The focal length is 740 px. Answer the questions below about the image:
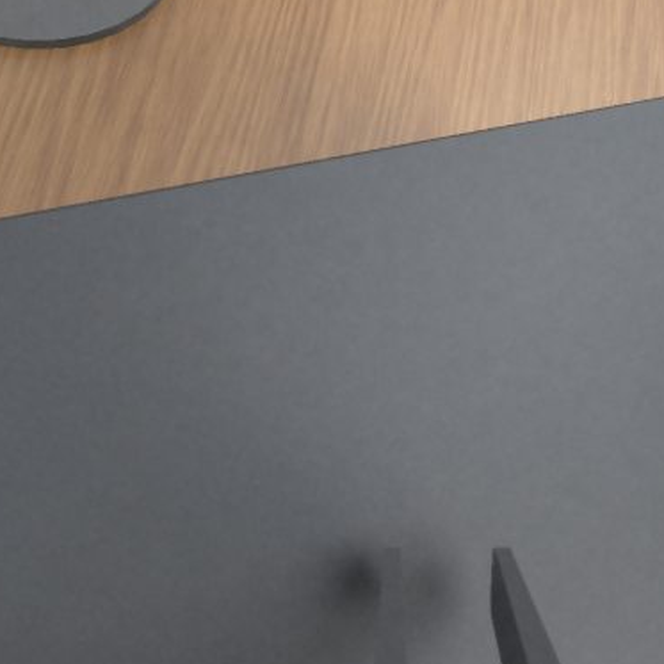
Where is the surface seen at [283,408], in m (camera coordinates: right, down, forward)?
(-0.007, 0.012, 0.116)

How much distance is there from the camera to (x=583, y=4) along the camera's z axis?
0.26m

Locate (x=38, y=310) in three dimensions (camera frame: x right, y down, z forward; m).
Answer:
(-0.042, -0.003, 0.110)

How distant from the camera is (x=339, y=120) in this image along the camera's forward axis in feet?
0.72

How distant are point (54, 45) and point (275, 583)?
15.8 cm

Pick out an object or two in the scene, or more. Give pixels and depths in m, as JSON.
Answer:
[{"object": "box", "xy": [332, 408], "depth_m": 0.118}]

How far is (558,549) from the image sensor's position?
12.3 cm

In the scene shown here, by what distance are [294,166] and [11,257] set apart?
1.82 inches

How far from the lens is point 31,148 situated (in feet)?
0.63

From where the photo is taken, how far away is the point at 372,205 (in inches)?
5.06

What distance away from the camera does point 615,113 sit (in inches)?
5.85

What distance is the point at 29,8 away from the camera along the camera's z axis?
197mm

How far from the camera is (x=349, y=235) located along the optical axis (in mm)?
126
